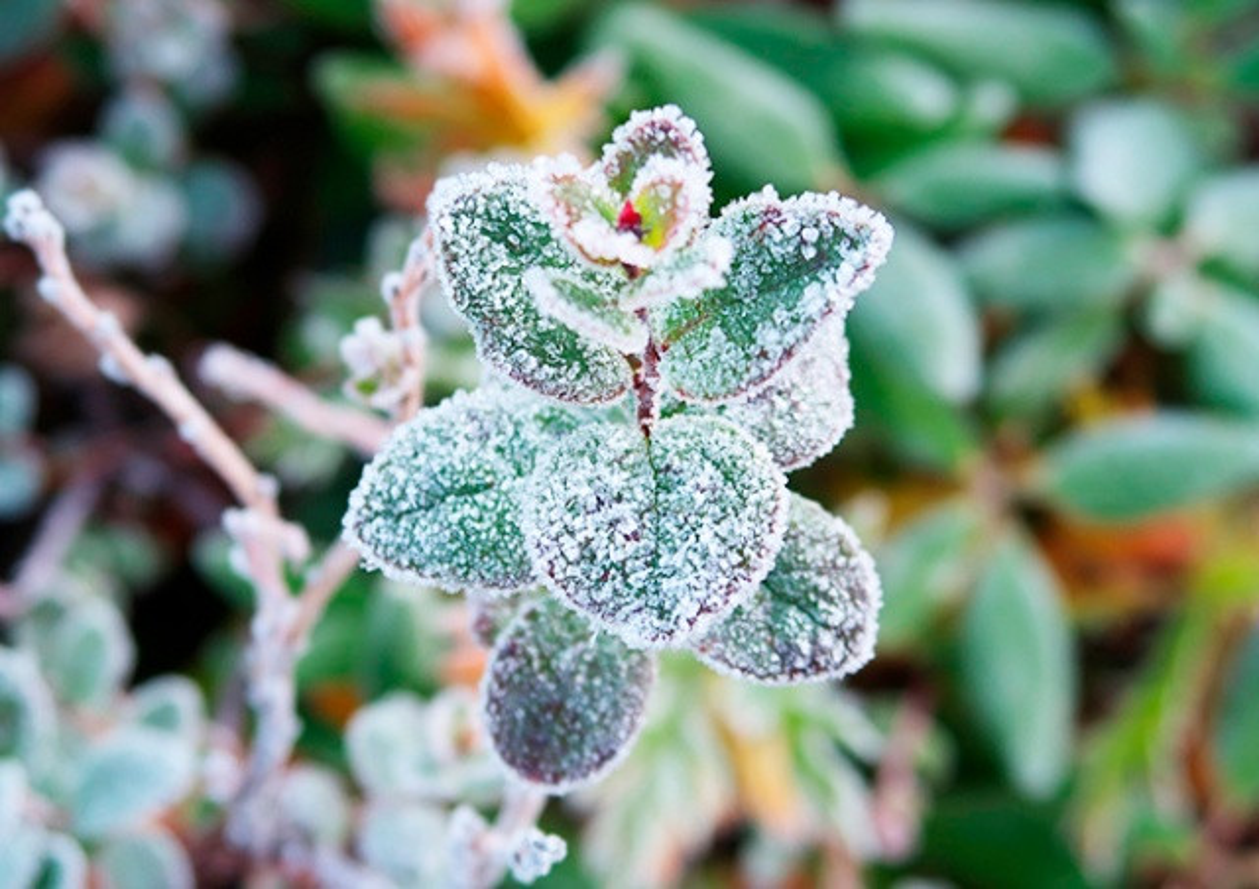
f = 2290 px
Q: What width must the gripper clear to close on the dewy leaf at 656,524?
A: 0.6 inches
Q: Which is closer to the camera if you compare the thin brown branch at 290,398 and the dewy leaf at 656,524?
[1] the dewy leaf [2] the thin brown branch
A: 1
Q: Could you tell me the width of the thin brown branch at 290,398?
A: 0.1 inches
